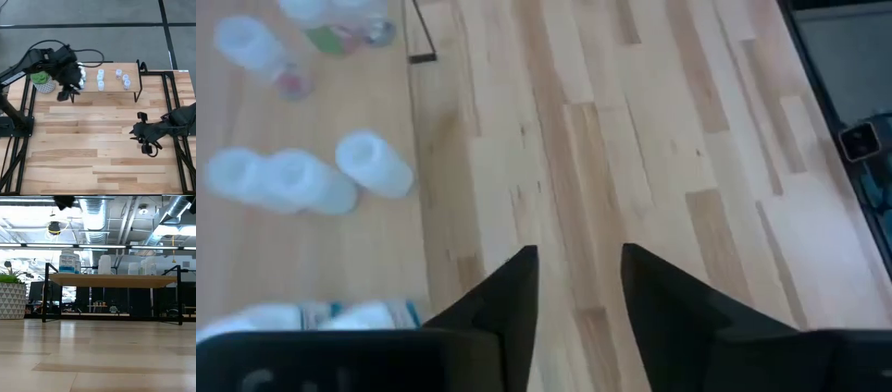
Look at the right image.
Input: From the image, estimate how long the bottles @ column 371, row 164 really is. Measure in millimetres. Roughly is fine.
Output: 63 mm.
